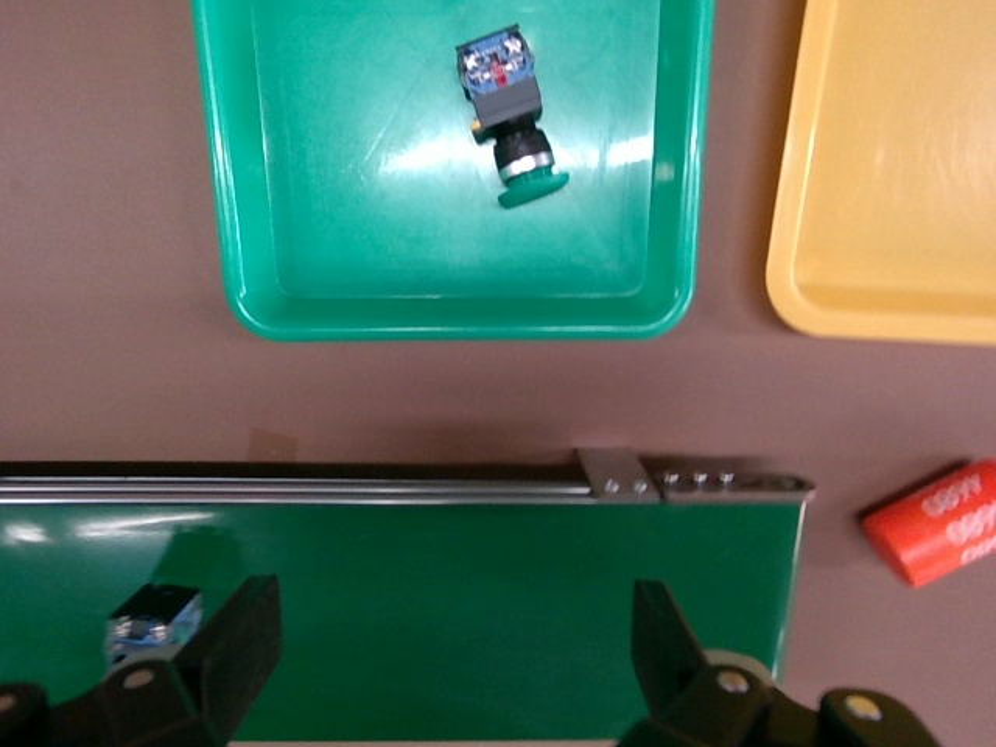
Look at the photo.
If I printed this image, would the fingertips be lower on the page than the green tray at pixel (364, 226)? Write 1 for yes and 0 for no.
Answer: 1.
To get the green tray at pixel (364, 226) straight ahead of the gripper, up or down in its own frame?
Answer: Up.
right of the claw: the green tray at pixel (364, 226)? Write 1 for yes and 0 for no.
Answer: 0
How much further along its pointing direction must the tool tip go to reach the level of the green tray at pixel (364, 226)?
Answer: About 18.8 centimeters.
